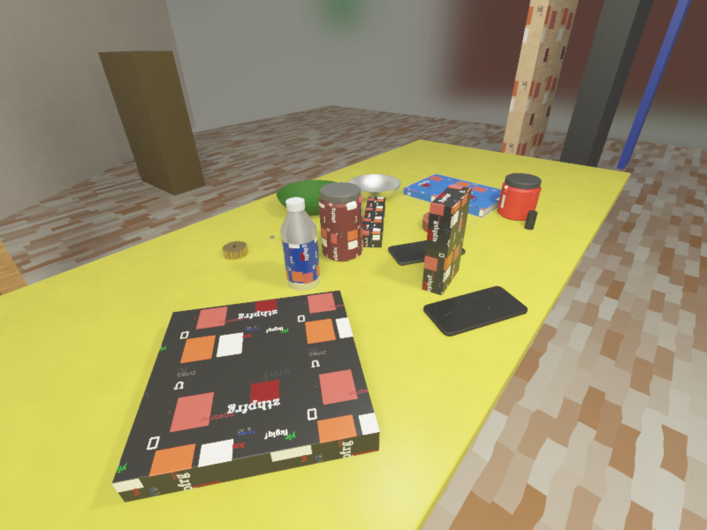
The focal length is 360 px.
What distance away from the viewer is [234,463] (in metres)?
0.360

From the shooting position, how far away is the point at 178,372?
0.452m

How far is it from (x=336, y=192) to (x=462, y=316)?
0.318m

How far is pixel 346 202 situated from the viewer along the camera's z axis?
0.670 metres

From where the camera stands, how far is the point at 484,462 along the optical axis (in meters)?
1.012

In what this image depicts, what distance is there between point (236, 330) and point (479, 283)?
428 mm

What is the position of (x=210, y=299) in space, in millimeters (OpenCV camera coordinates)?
(-252, 62, 639)

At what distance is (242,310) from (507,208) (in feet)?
2.175

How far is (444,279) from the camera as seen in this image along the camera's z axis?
2.035ft

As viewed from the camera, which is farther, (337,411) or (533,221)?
(533,221)

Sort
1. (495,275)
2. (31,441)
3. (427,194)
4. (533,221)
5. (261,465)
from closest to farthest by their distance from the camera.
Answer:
1. (261,465)
2. (31,441)
3. (495,275)
4. (533,221)
5. (427,194)

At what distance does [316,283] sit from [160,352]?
275 millimetres

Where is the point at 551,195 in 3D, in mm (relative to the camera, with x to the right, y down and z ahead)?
(556, -194, 1015)

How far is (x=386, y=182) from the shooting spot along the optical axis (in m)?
1.060

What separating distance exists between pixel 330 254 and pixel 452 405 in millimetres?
384

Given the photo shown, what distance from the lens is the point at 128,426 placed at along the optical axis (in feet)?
1.416

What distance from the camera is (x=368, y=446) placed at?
1.281ft

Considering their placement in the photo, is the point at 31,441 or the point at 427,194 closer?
the point at 31,441

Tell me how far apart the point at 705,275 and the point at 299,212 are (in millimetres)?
2149

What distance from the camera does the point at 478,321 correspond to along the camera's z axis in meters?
0.563

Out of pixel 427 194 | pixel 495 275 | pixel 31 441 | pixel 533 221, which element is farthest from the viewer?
pixel 427 194

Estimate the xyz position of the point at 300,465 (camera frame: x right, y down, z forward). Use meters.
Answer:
(-0.056, 0.213, 0.385)
